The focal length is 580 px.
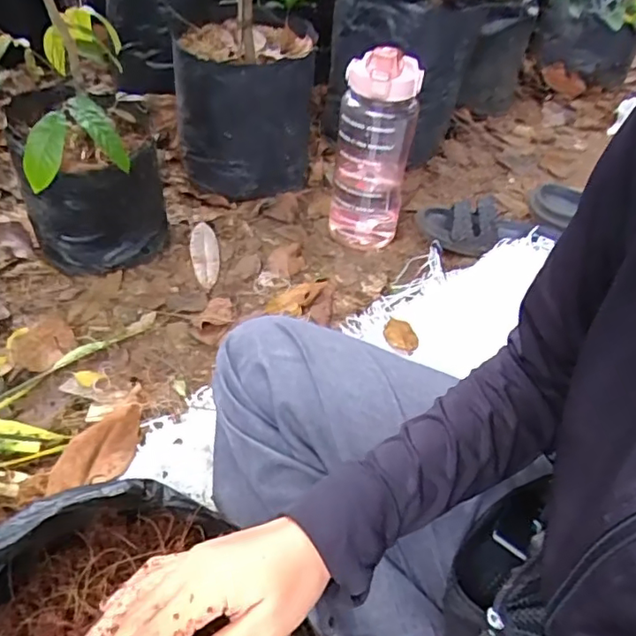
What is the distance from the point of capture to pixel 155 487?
48.0 centimetres

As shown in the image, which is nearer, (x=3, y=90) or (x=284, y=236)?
(x=284, y=236)

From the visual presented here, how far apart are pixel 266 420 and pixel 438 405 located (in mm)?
168

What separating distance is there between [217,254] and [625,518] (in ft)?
2.420

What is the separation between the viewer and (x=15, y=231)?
869 mm

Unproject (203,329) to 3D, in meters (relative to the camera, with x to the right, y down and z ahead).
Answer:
(-0.153, 0.015, 0.776)

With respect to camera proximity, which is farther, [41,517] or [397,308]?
[397,308]

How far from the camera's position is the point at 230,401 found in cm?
54.4

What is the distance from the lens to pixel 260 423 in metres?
0.518

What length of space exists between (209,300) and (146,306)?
0.285ft

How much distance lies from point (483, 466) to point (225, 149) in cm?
71.2

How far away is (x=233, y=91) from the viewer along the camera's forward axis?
0.872 m

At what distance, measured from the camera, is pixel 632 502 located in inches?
9.46

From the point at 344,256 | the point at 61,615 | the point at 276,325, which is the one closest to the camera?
the point at 61,615

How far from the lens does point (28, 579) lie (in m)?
0.483

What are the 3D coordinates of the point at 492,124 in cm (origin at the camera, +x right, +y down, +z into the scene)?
(42.5, -47.0, 140.9)

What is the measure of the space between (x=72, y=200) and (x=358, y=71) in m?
0.432

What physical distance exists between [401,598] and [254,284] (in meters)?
0.513

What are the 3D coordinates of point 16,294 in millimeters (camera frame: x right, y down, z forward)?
(-423, -33, 812)

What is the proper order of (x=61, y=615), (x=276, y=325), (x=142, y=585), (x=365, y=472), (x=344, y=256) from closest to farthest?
(x=142, y=585) → (x=365, y=472) → (x=61, y=615) → (x=276, y=325) → (x=344, y=256)

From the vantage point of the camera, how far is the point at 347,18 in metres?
1.098

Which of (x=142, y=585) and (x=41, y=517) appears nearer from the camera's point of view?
(x=142, y=585)

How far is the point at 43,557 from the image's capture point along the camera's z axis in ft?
1.586
